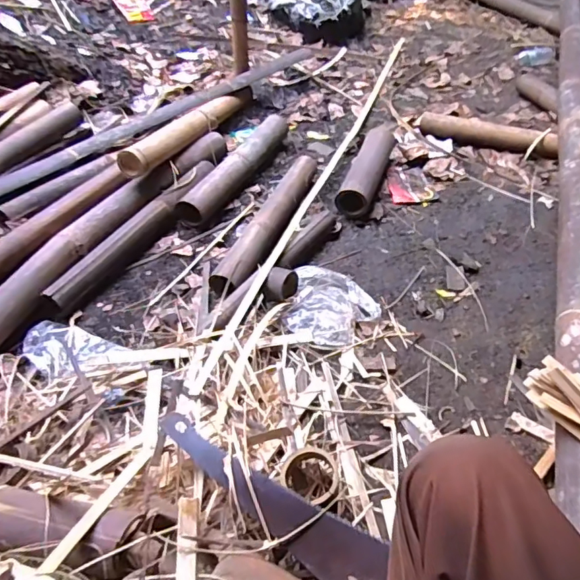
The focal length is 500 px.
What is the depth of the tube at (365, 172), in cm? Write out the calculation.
Edges: (388, 127), (346, 217)
Actual size ≈ 26.3 cm
Apparent size = √((388 − 346)² + (217 − 127)²) = 99 px
Distance = focal length × actual size / apparent size = 500 × 26.3 / 99 = 132.8 cm
